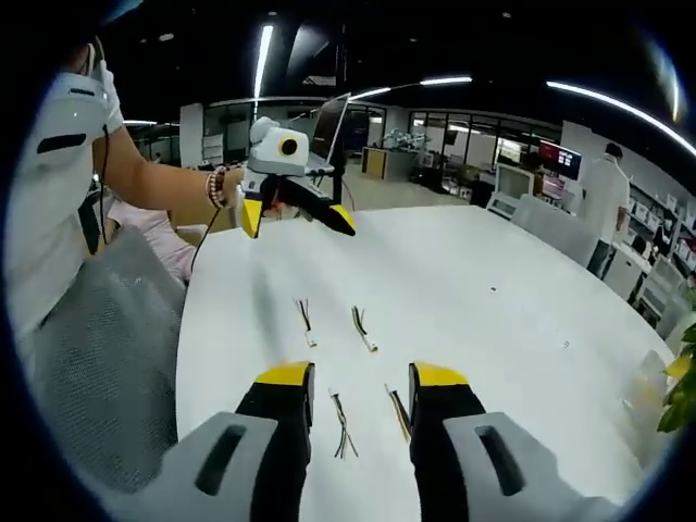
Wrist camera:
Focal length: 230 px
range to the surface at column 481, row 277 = 18 inches
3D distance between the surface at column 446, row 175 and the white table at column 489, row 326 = 203 inches
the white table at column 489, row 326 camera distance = 13 inches
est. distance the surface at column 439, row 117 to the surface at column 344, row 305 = 251 inches
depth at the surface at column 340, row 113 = 23 inches
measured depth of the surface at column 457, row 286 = 17 inches
